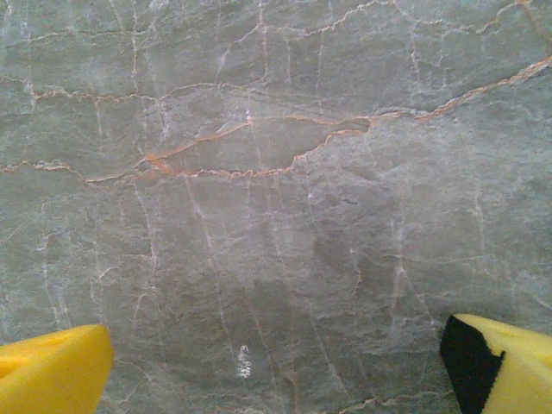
How far from the camera would you say the point at (309,31) is? Round it.
4 in.
What depth would a depth sensor at the camera report for the point at (514,304)? Round it.
4 in.
Which is nearest the camera out of the point at (433,244) and the point at (46,260)?
The point at (433,244).
What depth does the camera see the point at (144,225) at? Round it.
5 in.
Tell me if the point at (141,15) is nearer to the camera than 8.3 in. Write 1 for yes and 0 for no.
1
